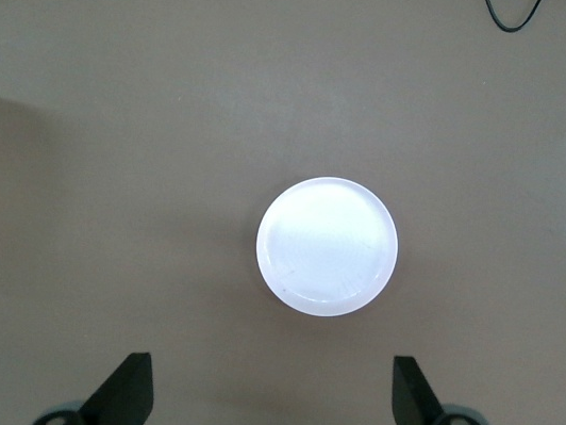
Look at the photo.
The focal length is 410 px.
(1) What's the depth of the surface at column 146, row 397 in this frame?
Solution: 14.8 cm
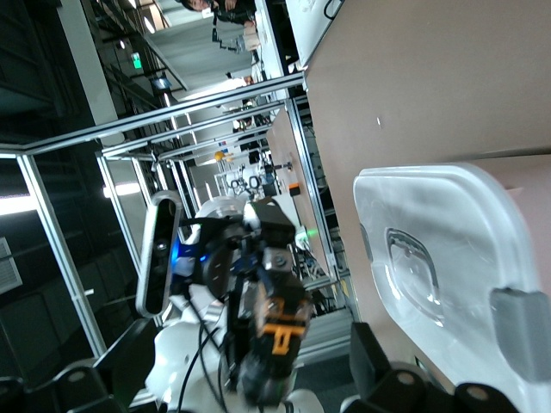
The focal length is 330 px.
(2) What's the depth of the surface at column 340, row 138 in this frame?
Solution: 106.5 cm
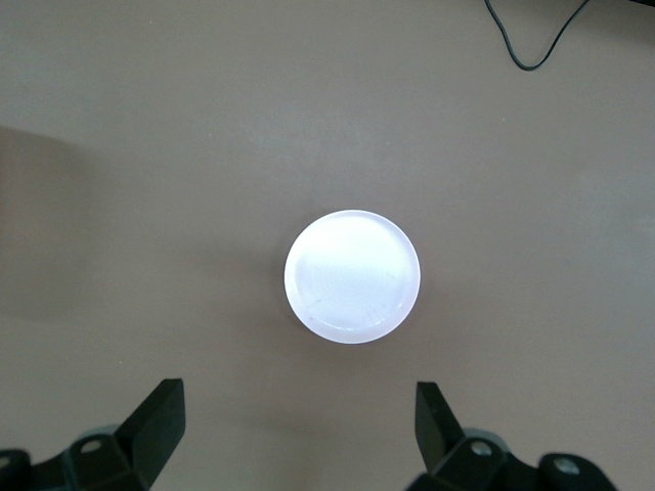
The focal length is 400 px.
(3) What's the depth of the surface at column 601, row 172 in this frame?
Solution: 54.5 cm
